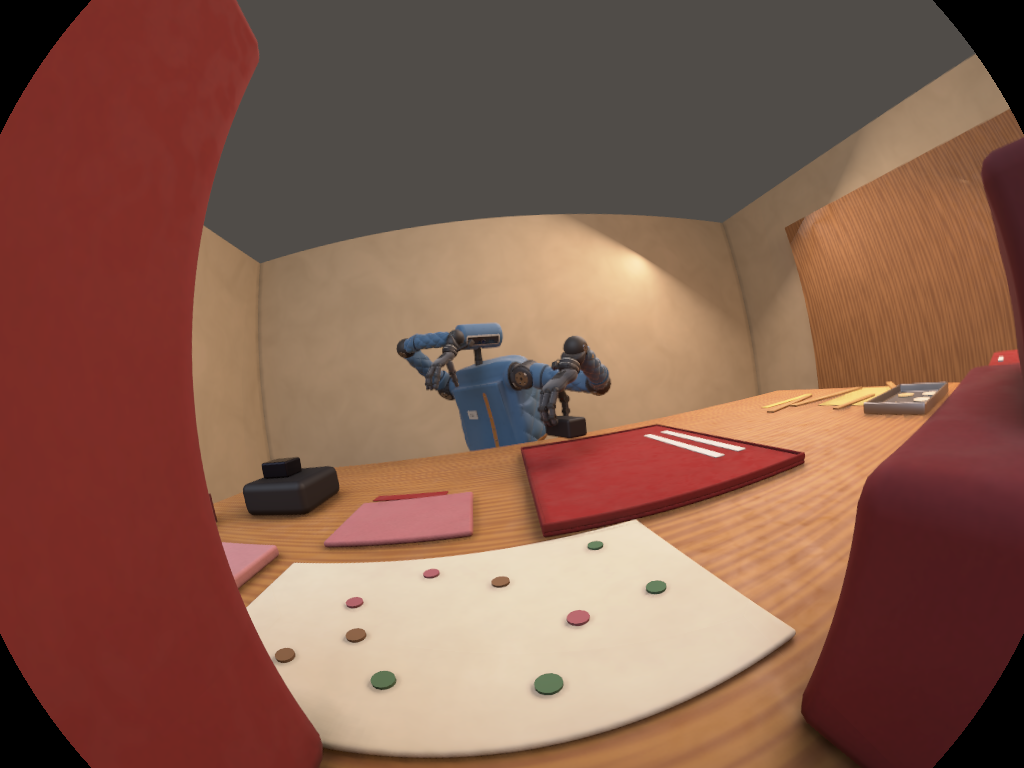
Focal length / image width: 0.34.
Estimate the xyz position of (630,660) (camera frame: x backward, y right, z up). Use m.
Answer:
(-0.178, 0.084, -0.196)

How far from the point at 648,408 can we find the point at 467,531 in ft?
8.747

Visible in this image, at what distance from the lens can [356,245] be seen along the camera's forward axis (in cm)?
261.1

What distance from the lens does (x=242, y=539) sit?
0.464 metres

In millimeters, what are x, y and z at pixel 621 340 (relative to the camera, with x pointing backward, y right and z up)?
(-2828, 939, 373)

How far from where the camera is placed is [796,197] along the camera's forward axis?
1952 mm

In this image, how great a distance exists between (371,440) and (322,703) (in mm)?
2634

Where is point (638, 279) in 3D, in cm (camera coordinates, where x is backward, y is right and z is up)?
(-287.4, 114.7, 94.8)

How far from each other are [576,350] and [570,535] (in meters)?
0.615

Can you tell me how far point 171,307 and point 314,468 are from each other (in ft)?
2.750

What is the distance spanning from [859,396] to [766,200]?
2.619 m

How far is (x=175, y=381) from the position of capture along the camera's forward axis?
3.62 inches

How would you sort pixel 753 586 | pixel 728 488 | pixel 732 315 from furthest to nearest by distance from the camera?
pixel 732 315 > pixel 728 488 > pixel 753 586

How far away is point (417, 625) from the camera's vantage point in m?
0.253

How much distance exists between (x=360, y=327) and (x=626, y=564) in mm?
2730

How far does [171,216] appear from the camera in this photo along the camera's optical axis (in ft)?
0.268

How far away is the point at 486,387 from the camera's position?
148.3 centimetres

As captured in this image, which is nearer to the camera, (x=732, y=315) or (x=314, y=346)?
(x=314, y=346)

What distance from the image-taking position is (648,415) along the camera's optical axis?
283.0 cm

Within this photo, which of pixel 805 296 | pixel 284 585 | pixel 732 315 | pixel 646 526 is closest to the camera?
pixel 284 585

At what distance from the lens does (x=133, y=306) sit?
0.067 metres

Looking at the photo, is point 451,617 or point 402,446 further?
point 402,446

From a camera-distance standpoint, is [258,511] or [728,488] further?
[258,511]
